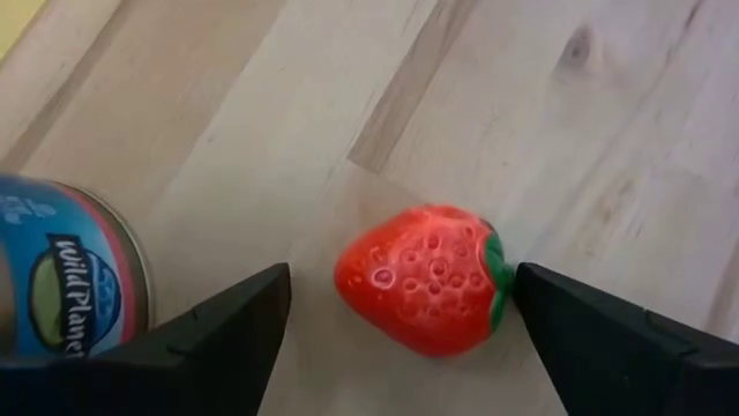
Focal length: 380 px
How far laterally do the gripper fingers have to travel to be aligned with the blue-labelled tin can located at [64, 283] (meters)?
0.080 left
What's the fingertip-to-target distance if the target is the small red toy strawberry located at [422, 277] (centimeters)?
1.8
